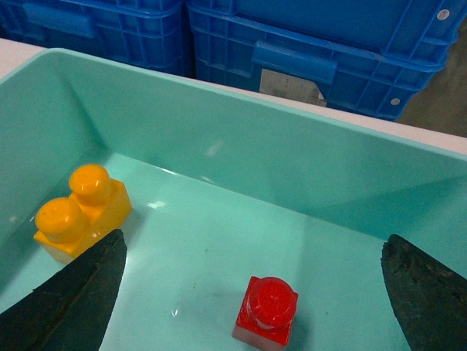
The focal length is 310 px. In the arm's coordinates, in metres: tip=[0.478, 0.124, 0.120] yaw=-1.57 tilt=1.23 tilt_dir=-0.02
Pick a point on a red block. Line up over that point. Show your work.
Red block: pixel (266, 311)
Where the gripper would land: (234, 325)
Offset right in the image ≈ 0.016 m
Offset up in the image ≈ 0.002 m
Image right, in the arm's axes = (cos(yaw), sin(yaw)) = (cos(-1.57), sin(-1.57)) = (0.001, -1.000)
Image up, in the arm's axes = (-sin(yaw), cos(yaw)) = (1.000, 0.001)
Move = offset right * image right + offset up * image up = 0.016 * (0.001, -1.000) + 0.002 * (1.000, 0.001) = (0.002, -0.016) m
Target = tip + move = (0.478, 0.124) + (0.002, -0.016) = (0.480, 0.108) m
Distance to move = sqrt(0.002^2 + (-0.016)^2) = 0.016 m
Lined up already (within 0.02 m)? 0.016 < 0.02, so yes
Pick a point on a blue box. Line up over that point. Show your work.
Blue box: pixel (283, 24)
Where the gripper would land: (234, 325)
Offset right in the image ≈ 0.058 m
Offset up in the image ≈ 0.327 m
Image right, in the arm's axes = (cos(yaw), sin(yaw)) = (cos(-1.57), sin(-1.57)) = (0.001, -1.000)
Image up, in the arm's axes = (-sin(yaw), cos(yaw)) = (1.000, 0.001)
Move = offset right * image right + offset up * image up = 0.058 * (0.001, -1.000) + 0.327 * (1.000, 0.001) = (0.327, -0.058) m
Target = tip + move = (0.478, 0.124) + (0.327, -0.058) = (0.805, 0.066) m
Distance to move = sqrt(0.327^2 + (-0.058)^2) = 0.332 m
Lined up already (within 0.02 m)? 0.332 >= 0.02, so no
